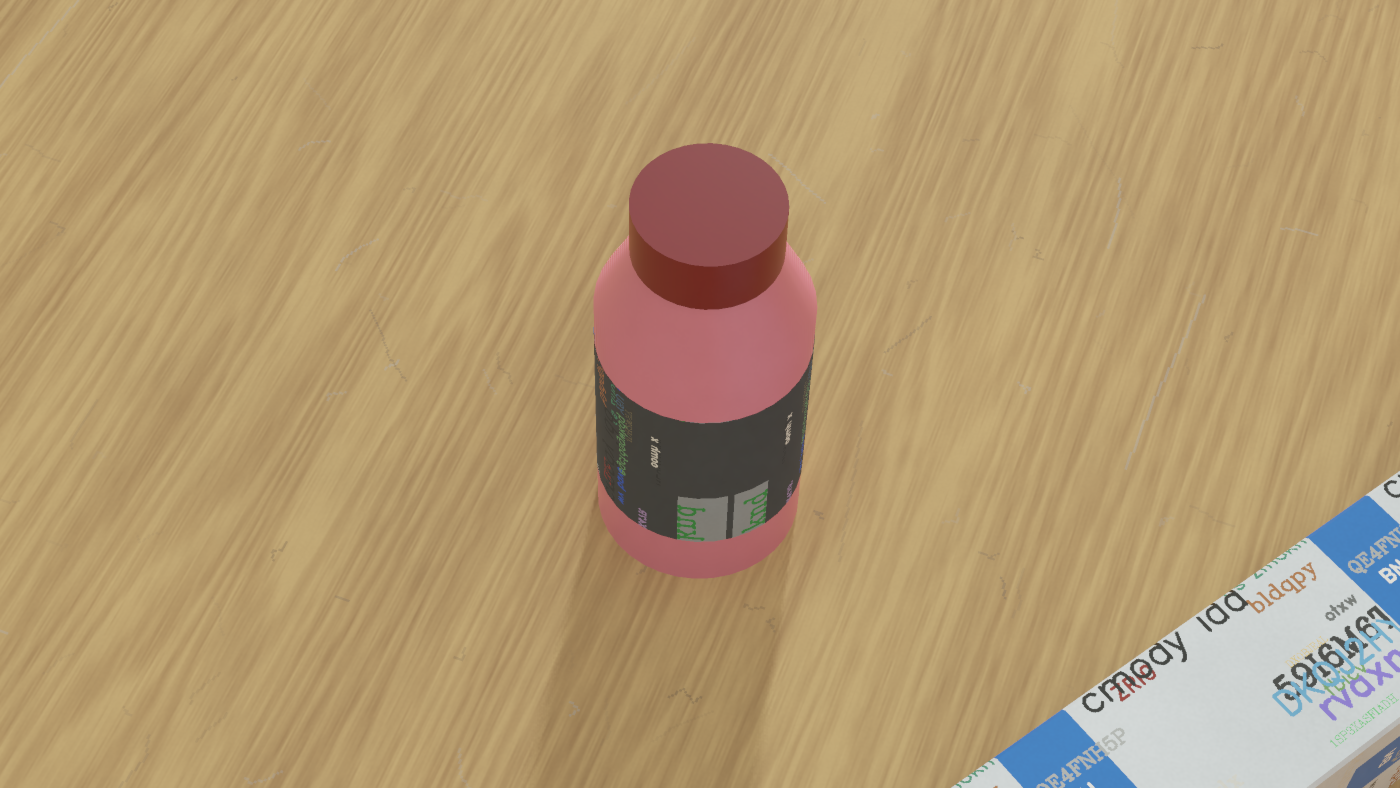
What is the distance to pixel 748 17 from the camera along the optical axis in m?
0.615

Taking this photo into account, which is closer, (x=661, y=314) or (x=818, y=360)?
(x=661, y=314)

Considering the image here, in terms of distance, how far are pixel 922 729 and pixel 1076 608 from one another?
45 millimetres

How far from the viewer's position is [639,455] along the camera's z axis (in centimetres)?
48.7

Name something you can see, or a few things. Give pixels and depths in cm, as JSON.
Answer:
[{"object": "bottle", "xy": [703, 365], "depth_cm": 46.0}]

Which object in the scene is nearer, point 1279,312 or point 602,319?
point 602,319

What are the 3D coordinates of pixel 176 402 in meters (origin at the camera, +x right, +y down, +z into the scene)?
(-0.117, 0.002, 0.542)

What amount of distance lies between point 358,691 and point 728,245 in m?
0.130

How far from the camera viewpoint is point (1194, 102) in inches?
23.69

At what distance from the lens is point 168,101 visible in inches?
23.41

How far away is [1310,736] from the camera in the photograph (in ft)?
1.482

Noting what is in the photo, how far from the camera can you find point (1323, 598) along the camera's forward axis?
0.469 metres

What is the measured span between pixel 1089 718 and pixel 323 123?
25.0 cm

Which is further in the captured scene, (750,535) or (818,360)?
(818,360)

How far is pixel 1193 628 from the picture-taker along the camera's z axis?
0.465m

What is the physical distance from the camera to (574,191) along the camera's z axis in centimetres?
58.1

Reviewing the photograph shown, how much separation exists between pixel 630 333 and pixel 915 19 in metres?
0.187

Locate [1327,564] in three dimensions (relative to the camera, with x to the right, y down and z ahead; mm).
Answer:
(123, 33, 474)
